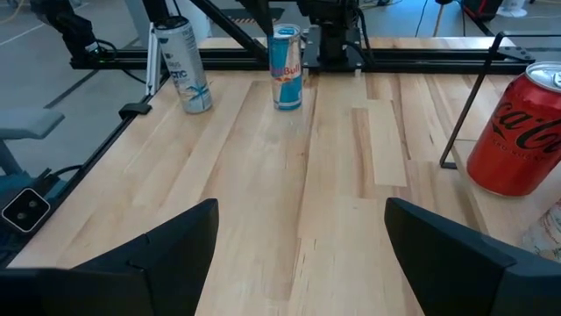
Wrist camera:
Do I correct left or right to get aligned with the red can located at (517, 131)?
For alignment with the red can located at (517, 131), the direction of travel is right.
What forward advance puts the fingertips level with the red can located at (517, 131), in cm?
In the pointing direction, the distance still to close between the jaws and the red can located at (517, 131) is 14.6 cm.
